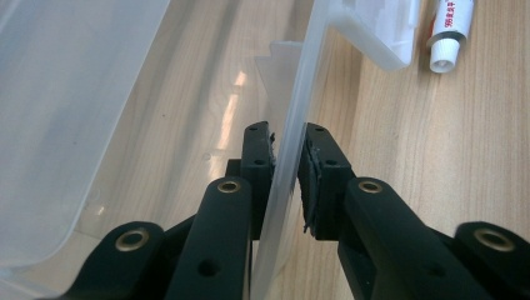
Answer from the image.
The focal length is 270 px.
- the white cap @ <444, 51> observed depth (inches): 6
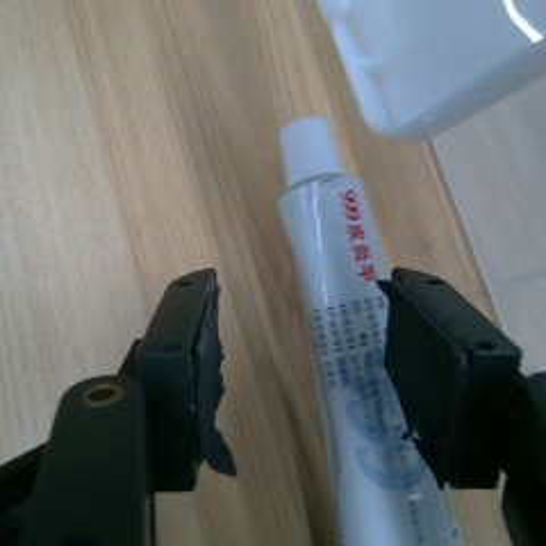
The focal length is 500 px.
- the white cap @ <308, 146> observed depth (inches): 4
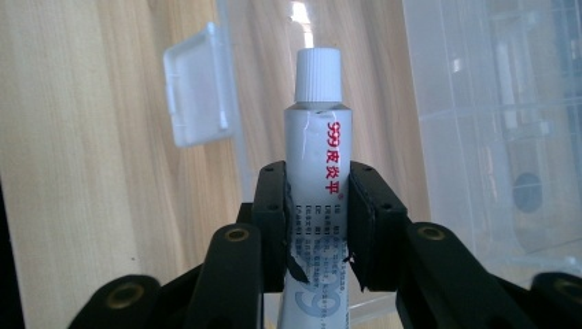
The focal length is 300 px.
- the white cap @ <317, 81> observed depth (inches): 4
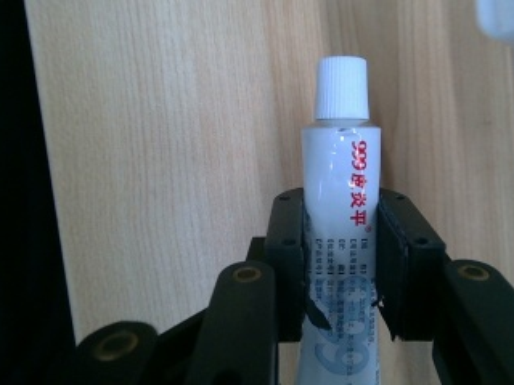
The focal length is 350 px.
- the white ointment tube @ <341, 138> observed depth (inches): 3
